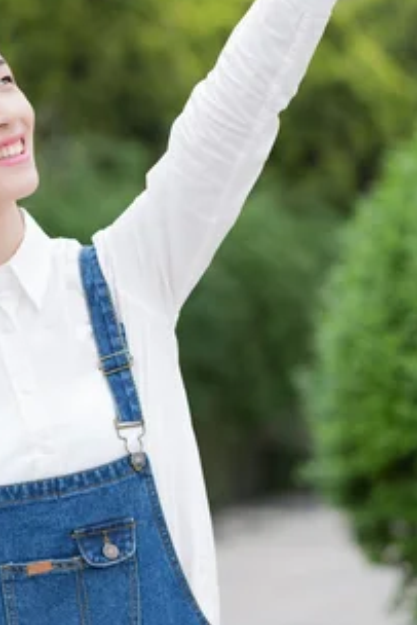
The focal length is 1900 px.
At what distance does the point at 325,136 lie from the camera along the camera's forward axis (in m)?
12.9

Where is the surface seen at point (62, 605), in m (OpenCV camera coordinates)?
(-0.15, 0.30, 1.97)

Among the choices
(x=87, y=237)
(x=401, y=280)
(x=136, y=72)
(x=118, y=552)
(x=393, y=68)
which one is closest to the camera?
(x=118, y=552)

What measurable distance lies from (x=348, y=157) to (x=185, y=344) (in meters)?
3.20

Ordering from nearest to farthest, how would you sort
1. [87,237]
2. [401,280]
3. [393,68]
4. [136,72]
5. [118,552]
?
[118,552], [401,280], [87,237], [136,72], [393,68]

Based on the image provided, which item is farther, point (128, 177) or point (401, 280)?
point (128, 177)

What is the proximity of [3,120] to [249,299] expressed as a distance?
873 centimetres

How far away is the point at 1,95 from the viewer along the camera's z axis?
2.08 meters

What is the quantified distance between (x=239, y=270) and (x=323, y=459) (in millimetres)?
5375

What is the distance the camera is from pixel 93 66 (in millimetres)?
10907

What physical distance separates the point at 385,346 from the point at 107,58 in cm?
604

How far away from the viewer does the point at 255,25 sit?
201cm

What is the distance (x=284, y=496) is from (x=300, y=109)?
2.68 meters

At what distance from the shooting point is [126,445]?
2.01 meters

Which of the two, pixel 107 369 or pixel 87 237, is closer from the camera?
pixel 107 369

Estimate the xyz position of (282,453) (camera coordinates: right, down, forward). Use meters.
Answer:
(0.47, 0.89, 12.05)

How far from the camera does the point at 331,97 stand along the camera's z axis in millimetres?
12882

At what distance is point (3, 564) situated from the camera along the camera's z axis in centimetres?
197

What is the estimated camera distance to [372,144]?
1319 centimetres

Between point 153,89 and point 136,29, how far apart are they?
14.5 inches

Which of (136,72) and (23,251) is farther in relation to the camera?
(136,72)

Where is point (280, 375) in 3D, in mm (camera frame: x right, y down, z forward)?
(418, 364, 11121)

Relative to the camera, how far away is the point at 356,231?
5654 mm
